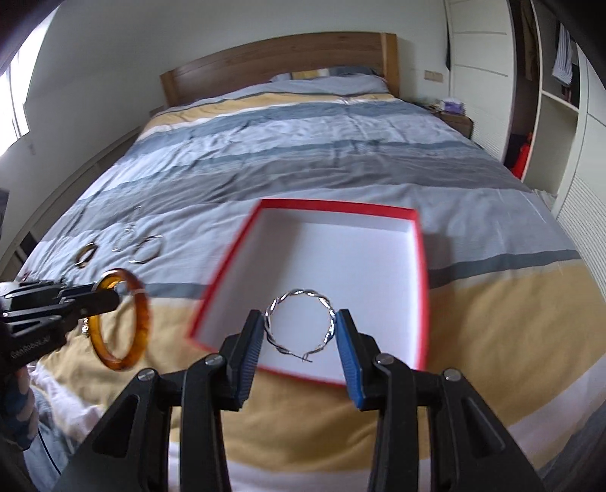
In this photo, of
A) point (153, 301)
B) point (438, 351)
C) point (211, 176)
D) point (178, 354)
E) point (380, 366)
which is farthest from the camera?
point (211, 176)

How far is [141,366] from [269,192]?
1.107ft

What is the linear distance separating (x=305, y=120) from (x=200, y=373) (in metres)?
0.85

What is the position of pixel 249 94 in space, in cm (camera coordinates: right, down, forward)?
(-31.3, -100.2, 117.6)

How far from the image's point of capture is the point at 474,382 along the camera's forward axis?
143 mm

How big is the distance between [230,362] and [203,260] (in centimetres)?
25.6

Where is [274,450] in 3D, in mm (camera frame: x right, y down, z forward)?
(-21, 159, 139)

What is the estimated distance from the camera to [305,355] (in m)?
0.20

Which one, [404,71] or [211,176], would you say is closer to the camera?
[211,176]

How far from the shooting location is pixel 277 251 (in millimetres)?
294

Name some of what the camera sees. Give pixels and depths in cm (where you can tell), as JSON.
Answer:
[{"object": "red box", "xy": [423, 280], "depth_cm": 19.4}, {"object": "twisted silver bracelet", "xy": [301, 326]}]

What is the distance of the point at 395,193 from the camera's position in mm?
343

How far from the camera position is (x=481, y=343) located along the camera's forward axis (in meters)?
0.16

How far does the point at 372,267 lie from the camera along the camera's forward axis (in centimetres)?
25.7

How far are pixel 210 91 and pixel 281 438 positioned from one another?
2.03 metres

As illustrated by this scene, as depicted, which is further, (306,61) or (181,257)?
(306,61)

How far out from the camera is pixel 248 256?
28.3 cm

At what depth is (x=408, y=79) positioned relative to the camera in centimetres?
129.0
